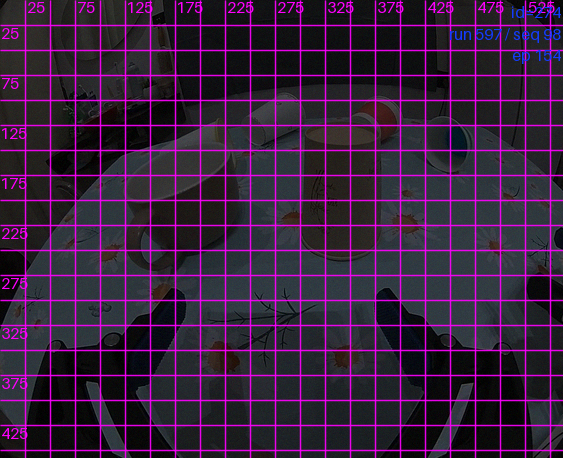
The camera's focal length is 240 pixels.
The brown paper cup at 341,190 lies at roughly 14.5 centimeters from the camera.
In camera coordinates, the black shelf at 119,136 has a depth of 72.1 centimeters.
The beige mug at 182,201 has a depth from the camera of 14.8 centimeters.
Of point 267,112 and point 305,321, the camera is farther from point 267,112.
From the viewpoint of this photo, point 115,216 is 26.0 centimeters away.
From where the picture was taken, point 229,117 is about 92.2 centimeters away.
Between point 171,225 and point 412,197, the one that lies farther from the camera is point 412,197.
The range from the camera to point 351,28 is 65.2 centimeters.
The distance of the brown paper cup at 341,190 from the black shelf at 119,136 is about 95.4 centimeters.
